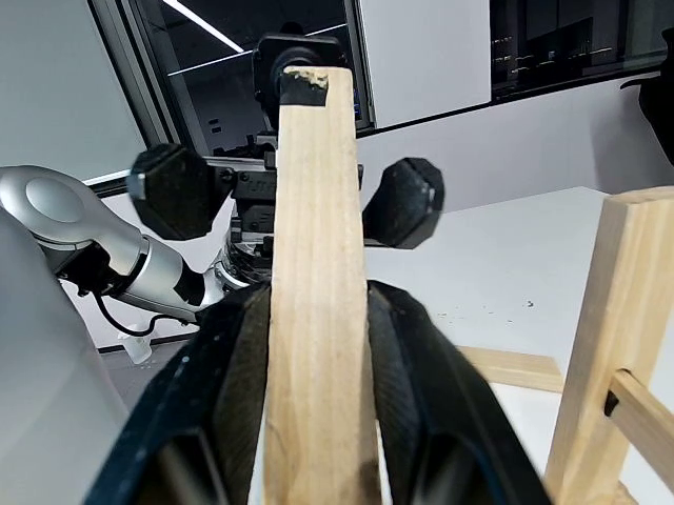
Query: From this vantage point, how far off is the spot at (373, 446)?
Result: 8 centimeters
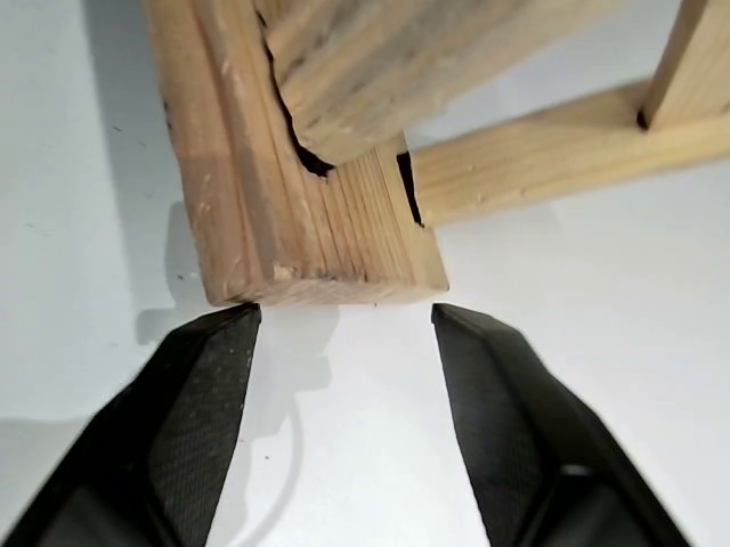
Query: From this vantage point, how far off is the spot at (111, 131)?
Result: 17 centimeters
